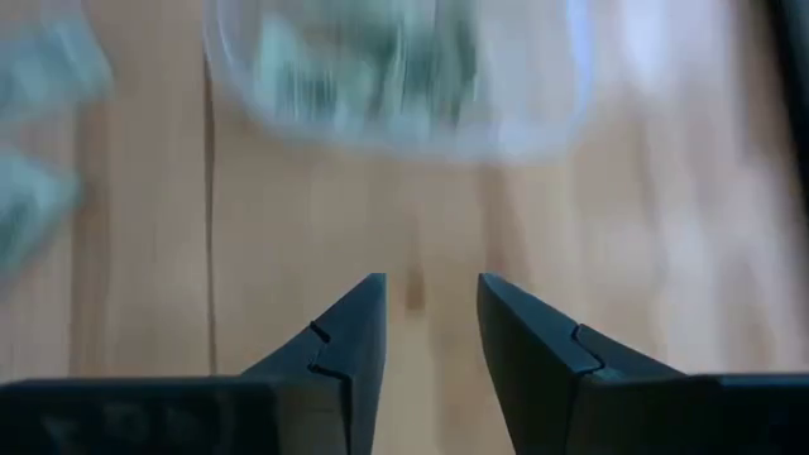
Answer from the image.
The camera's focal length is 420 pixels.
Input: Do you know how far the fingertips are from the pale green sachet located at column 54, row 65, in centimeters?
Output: Around 15.7 centimeters, I'd say.
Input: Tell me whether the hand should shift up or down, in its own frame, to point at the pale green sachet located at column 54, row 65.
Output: You'd move up.
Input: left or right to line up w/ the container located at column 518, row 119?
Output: Hmm, right.
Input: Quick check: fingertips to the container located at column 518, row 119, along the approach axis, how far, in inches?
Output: The container located at column 518, row 119 is 4.7 inches ahead.
